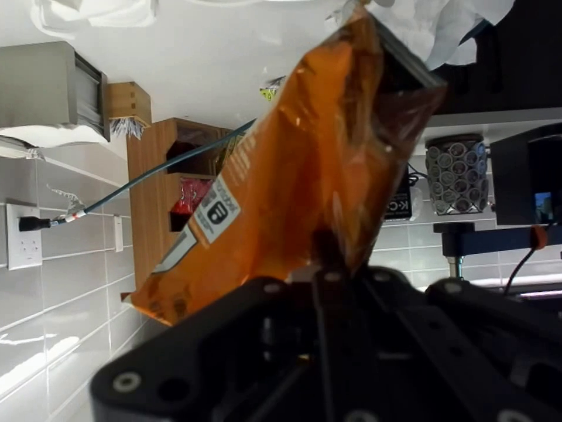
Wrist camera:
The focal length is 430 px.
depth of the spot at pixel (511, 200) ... 1.66 m
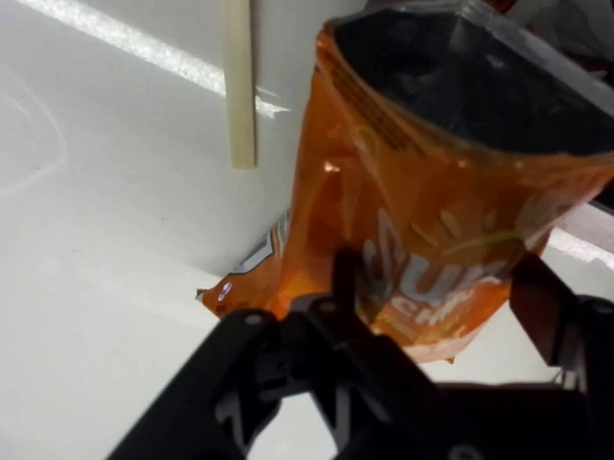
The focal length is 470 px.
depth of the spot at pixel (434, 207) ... 0.12 m
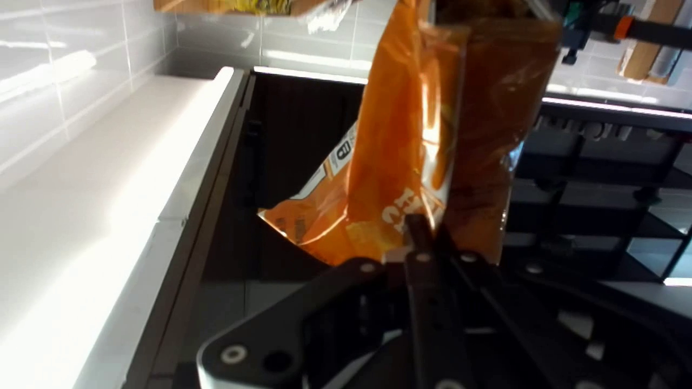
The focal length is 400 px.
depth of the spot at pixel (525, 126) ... 0.14 m
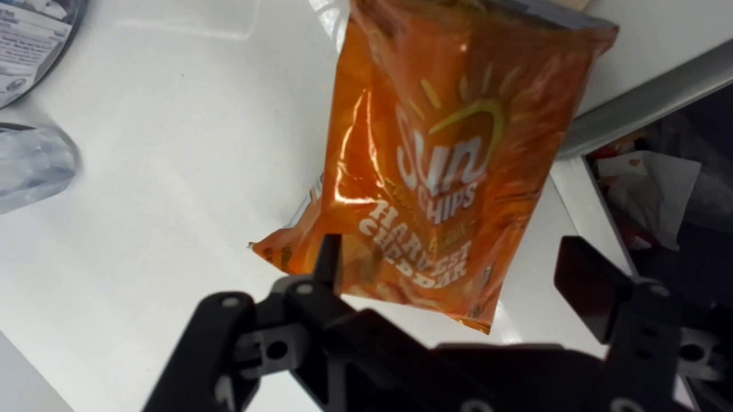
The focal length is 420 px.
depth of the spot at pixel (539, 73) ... 0.12 m
